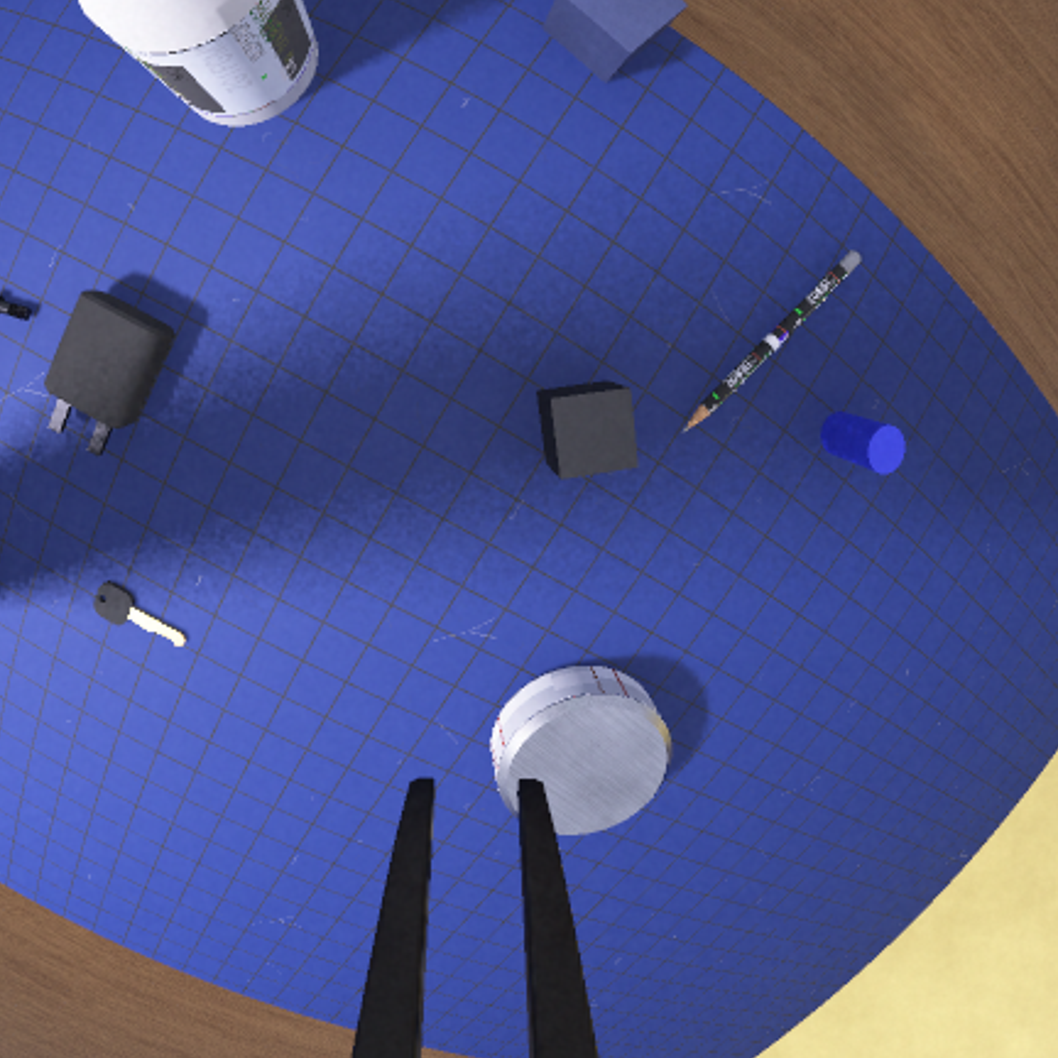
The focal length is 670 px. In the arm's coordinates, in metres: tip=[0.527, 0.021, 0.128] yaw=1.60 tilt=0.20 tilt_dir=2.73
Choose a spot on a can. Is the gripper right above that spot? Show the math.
Can: pixel (584, 745)
Going straight down, the gripper lands at: (443, 528)
Gap right in the picture: about 0.060 m
Gap up in the picture: about -0.092 m
Picture right, in the arm's axes = (cos(yaw), sin(yaw)) = (cos(1.60), sin(1.60)) = (-0.029, 1.000)
Picture up, in the arm's axes = (-sin(yaw), cos(yaw)) = (-1.000, -0.029)
Move = gap right * picture right + gap up * picture up = 0.060 * (-0.029, 1.000) + (-0.092) * (-1.000, -0.029) = (0.090, 0.063) m
Goal = tip + move = (0.527, 0.021) + (0.090, 0.063) = (0.617, 0.084) m
Distance to move = sqrt(0.090^2 + 0.063^2) = 0.110 m
Lined up (within 0.02 m)? 0.110 >= 0.02, so no
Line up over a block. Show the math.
Block: pixel (589, 429)
Going straight down, the gripper lands at: (443, 528)
Gap right in the picture: about 0.053 m
Gap up in the picture: about 0.048 m
Picture right, in the arm's axes = (cos(yaw), sin(yaw)) = (cos(1.60), sin(1.60)) = (-0.029, 1.000)
Picture up, in the arm's axes = (-sin(yaw), cos(yaw)) = (-1.000, -0.029)
Move = gap right * picture right + gap up * picture up = 0.053 * (-0.029, 1.000) + 0.048 * (-1.000, -0.029) = (-0.050, 0.052) m
Goal = tip + move = (0.527, 0.021) + (-0.050, 0.052) = (0.477, 0.073) m
Distance to move = sqrt((-0.050)^2 + 0.052^2) = 0.072 m
Lined up before moving (within 0.02 m)? 0.072 >= 0.02, so no
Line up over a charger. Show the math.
Charger: pixel (106, 363)
Going straight down, the gripper lands at: (443, 528)
Gap right in the picture: about -0.135 m
Gap up in the picture: about 0.079 m
Picture right, in the arm's axes = (cos(yaw), sin(yaw)) = (cos(1.60), sin(1.60)) = (-0.029, 1.000)
Picture up, in the arm's axes = (-sin(yaw), cos(yaw)) = (-1.000, -0.029)
Move = gap right * picture right + gap up * picture up = -0.135 * (-0.029, 1.000) + 0.079 * (-1.000, -0.029) = (-0.075, -0.137) m
Goal = tip + move = (0.527, 0.021) + (-0.075, -0.137) = (0.452, -0.116) m
Distance to move = sqrt((-0.075)^2 + (-0.137)^2) = 0.156 m
Lined up before moving (within 0.02 m)? 0.156 >= 0.02, so no
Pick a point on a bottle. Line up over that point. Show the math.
Bottle: pixel (206, 28)
Going straight down, the gripper lands at: (443, 528)
Gap right in the picture: about -0.071 m
Gap up in the picture: about 0.178 m
Picture right, in the arm's axes = (cos(yaw), sin(yaw)) = (cos(1.60), sin(1.60)) = (-0.029, 1.000)
Picture up, in the arm's axes = (-sin(yaw), cos(yaw)) = (-1.000, -0.029)
Move = gap right * picture right + gap up * picture up = -0.071 * (-0.029, 1.000) + 0.178 * (-1.000, -0.029) = (-0.176, -0.076) m
Goal = tip + move = (0.527, 0.021) + (-0.176, -0.076) = (0.351, -0.055) m
Distance to move = sqrt((-0.176)^2 + (-0.076)^2) = 0.192 m
Lined up before moving (within 0.02 m)? 0.192 >= 0.02, so no
